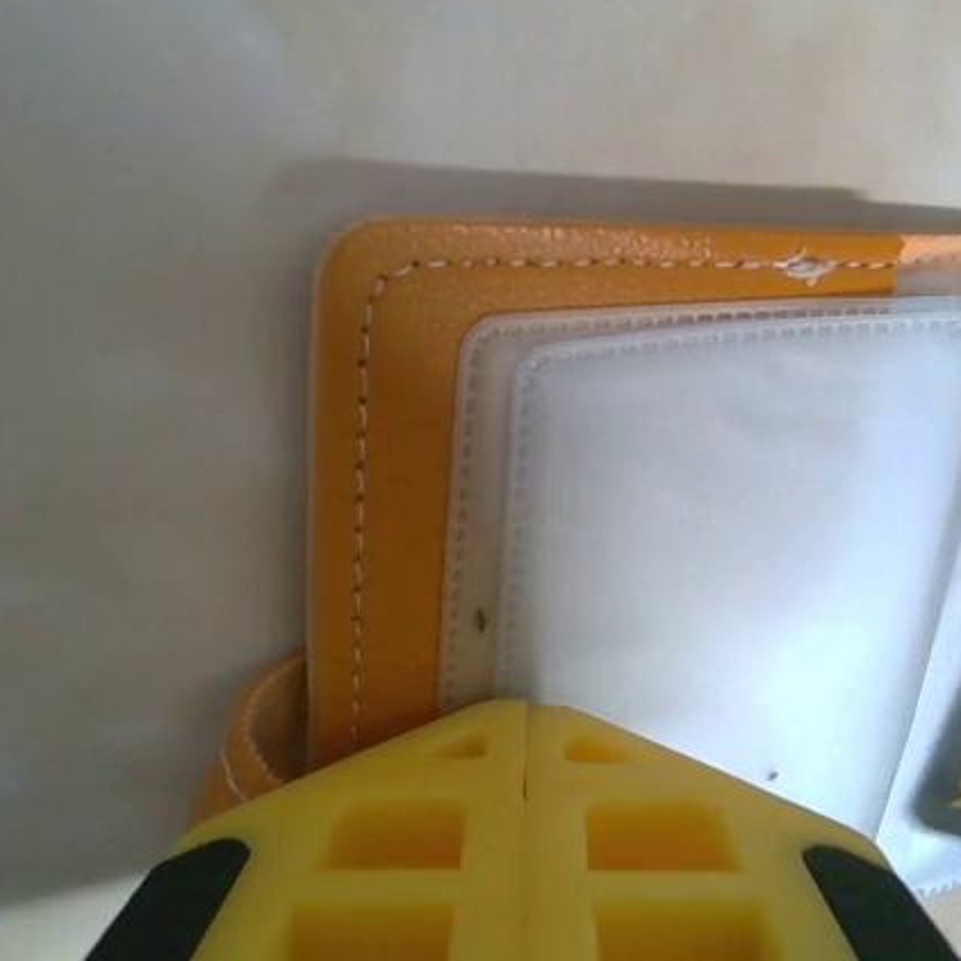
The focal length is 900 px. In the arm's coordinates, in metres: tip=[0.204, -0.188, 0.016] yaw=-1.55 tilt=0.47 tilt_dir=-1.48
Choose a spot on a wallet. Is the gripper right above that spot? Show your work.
Wallet: pixel (702, 488)
Where the gripper would land: (501, 713)
Offset right in the image ≈ 0.020 m
Offset up in the image ≈ 0.027 m
Image right, in the arm's axes = (cos(yaw), sin(yaw)) = (cos(-1.55), sin(-1.55)) = (0.021, -1.000)
Image up, in the arm's axes = (-sin(yaw), cos(yaw)) = (1.000, 0.021)
Move = offset right · image right + offset up · image up = 0.020 · (0.021, -1.000) + 0.027 · (1.000, 0.021) = (0.027, -0.019) m
Target = tip + move = (0.204, -0.188) + (0.027, -0.019) = (0.231, -0.207) m
Distance to move = √(0.027² + (-0.019)²) = 0.033 m
Lined up (within 0.02 m)? 0.033 ≥ 0.02, so no
